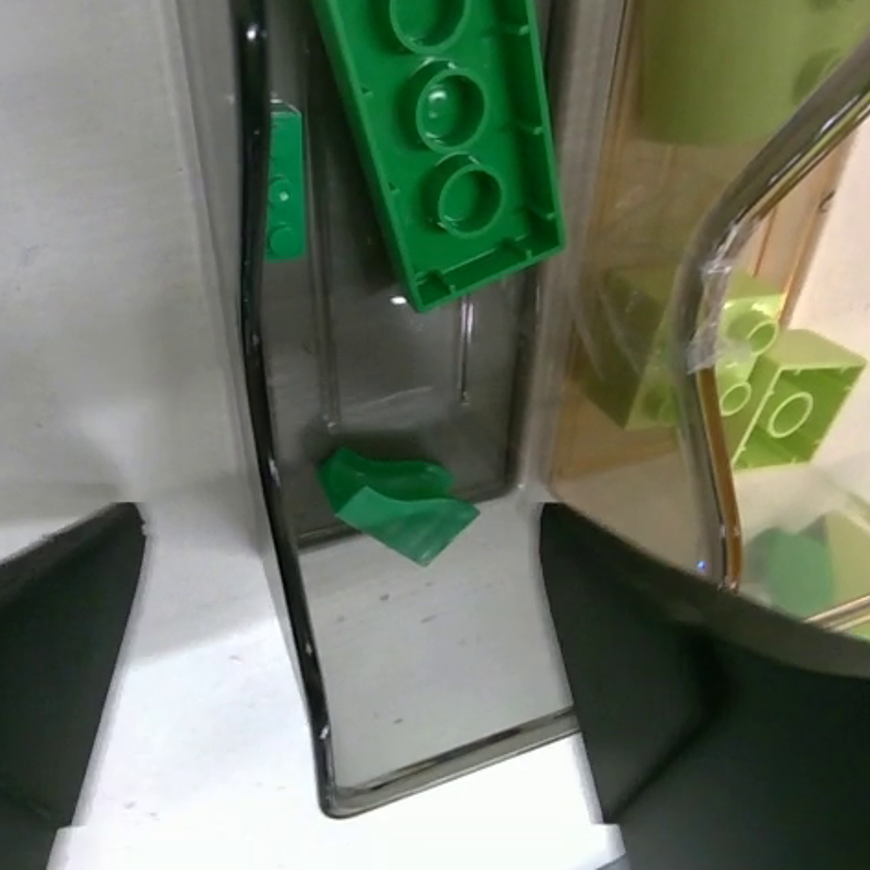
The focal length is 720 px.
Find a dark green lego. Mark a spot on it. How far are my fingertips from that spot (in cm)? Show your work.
Where the fingertips would meet: at (335, 517), depth ≈ 14.9 cm
Dark green lego: at (442, 135), depth ≈ 11.8 cm
Ahead = object depth - fingertip depth = 11.8 - 14.9 = -3.1 cm
Right of the fingertips ≈ 1.9 cm
Down from the fingertips ≈ -6.6 cm
Total distance = √(ahead² + right² + down²) = √((-3.1)² + 1.9² + (-6.6)²) = 7.5 cm
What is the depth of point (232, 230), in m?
0.128
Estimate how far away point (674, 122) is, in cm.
13.8
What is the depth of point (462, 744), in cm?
26.5
